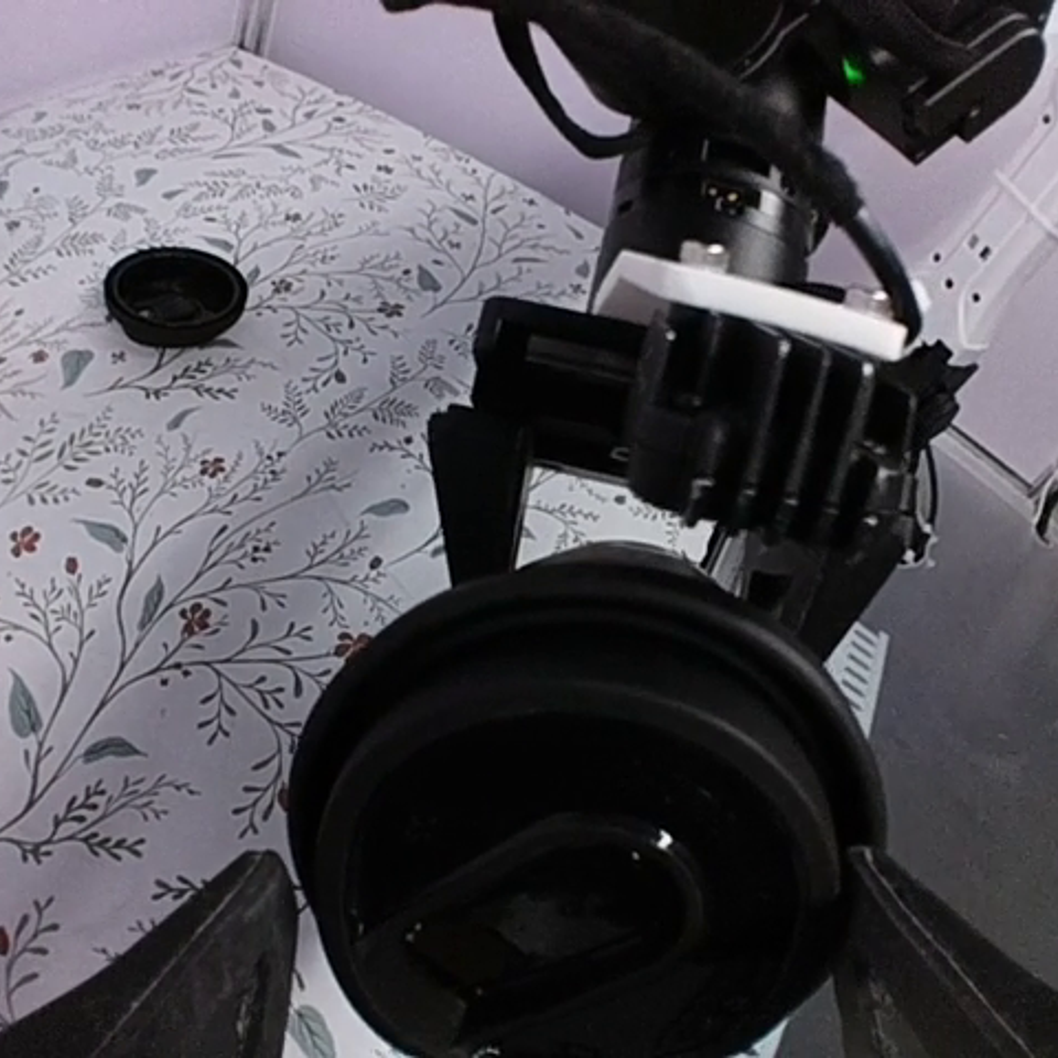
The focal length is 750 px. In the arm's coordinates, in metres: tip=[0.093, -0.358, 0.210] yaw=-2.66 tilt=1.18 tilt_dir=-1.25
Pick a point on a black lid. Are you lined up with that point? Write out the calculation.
Black lid: at (173, 296)
Where the gripper would land if it went straight down: (562, 898)
Error right in the picture ~ -0.182 m
Error up in the picture ~ 0.350 m
Picture right, in the arm's axes = (cos(yaw), sin(yaw)) = (cos(-2.66), sin(-2.66)) = (-0.886, -0.463)
Picture up, in the arm's axes = (-sin(yaw), cos(yaw)) = (0.463, -0.886)
Move = error right * picture right + error up * picture up = -0.182 * (-0.886, -0.463) + 0.350 * (0.463, -0.886) = (0.323, -0.226) m
Target = tip + move = (0.093, -0.358) + (0.323, -0.226) = (0.416, -0.584) m
Distance to move = sqrt(0.323**2 + (-0.226)**2) = 0.394 m
Lined up (within 0.02 m)? 0.394 >= 0.02, so no
